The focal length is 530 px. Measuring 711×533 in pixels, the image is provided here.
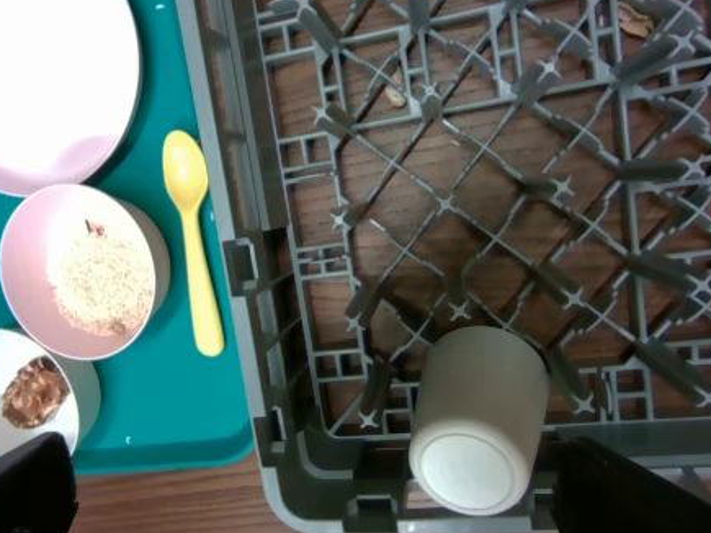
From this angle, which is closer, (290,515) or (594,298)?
(290,515)

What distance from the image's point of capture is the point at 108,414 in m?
0.408

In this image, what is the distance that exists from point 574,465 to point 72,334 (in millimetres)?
368

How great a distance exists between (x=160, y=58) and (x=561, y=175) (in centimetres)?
27.4

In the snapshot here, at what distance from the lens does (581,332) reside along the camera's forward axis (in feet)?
1.092

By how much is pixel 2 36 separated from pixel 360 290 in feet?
1.054

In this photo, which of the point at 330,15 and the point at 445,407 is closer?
the point at 445,407

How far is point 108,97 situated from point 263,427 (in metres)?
0.255

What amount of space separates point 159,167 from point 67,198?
6.6 centimetres

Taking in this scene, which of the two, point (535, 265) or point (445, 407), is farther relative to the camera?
point (535, 265)

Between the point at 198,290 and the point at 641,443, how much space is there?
0.957 ft

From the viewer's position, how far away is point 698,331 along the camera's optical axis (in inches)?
12.76

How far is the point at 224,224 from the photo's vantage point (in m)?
0.264

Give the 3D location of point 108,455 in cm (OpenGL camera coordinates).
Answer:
(-19.8, -15.2, -40.9)

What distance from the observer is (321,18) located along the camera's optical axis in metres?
0.276

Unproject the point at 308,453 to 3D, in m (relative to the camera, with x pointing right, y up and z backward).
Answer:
(-0.030, -0.115, -0.323)

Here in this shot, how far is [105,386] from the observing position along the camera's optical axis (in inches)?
15.94

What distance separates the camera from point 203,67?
0.834 feet

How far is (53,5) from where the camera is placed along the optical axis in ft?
1.174

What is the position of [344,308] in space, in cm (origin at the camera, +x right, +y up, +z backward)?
(-0.8, -2.8, -35.9)

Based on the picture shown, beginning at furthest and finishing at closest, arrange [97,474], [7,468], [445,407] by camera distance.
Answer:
[97,474], [445,407], [7,468]

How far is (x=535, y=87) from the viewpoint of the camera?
291mm

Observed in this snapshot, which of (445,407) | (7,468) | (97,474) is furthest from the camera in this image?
(97,474)
